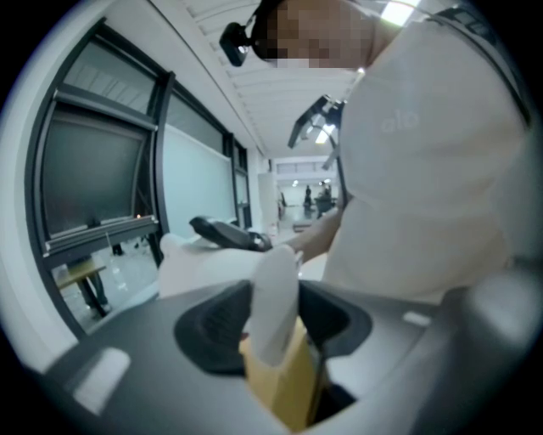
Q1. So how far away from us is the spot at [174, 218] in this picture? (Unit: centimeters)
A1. 113.7 centimeters

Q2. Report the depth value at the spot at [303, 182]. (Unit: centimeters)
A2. 441.5 centimeters

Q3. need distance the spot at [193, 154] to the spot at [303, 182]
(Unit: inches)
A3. 146.0 inches

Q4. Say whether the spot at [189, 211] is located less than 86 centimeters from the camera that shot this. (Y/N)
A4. N

